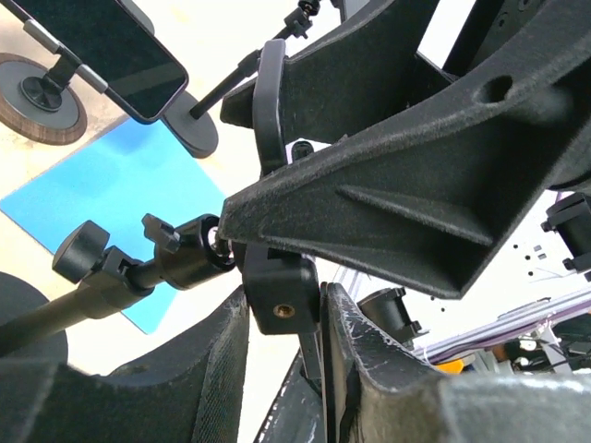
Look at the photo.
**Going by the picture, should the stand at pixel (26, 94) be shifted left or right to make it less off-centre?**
right

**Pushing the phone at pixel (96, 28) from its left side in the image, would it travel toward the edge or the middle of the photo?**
the middle

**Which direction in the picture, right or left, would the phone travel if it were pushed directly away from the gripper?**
left

